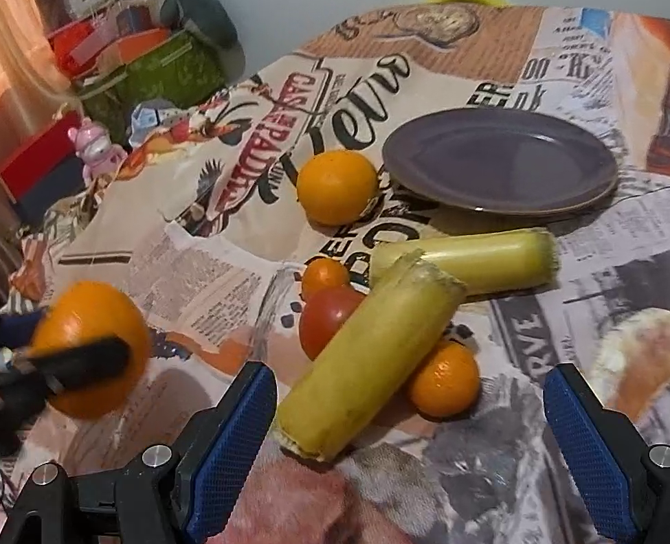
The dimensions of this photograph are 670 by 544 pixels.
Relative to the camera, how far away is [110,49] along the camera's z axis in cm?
119.7

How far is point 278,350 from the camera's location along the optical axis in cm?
24.9

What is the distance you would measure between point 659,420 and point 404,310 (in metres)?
0.143

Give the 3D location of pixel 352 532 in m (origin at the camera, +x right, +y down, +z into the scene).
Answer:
(0.003, 0.112, 0.159)

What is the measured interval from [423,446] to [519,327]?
0.284ft

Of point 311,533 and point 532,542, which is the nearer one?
point 532,542

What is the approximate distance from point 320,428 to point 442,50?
0.511 m

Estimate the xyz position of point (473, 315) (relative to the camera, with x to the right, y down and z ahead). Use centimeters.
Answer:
(7.8, 2.5, 23.2)

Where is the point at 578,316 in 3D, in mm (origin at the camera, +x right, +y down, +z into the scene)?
(137, 27, 212)

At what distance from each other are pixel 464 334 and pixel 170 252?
10.33 inches

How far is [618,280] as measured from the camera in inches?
8.62

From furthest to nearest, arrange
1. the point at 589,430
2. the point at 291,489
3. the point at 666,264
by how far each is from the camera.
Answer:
the point at 666,264 > the point at 291,489 > the point at 589,430

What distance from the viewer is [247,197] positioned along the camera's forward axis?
365 millimetres

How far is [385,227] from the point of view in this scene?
0.307 metres

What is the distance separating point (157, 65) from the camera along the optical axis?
1315 mm

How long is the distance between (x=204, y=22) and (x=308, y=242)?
1.467 meters

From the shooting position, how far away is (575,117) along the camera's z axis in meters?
0.362

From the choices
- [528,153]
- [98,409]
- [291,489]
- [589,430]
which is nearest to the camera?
[589,430]

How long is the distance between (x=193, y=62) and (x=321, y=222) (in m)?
1.479

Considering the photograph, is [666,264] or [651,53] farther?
[651,53]

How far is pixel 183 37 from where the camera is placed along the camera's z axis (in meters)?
1.392

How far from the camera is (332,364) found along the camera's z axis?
18.1 centimetres

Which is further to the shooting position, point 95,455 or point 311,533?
point 95,455
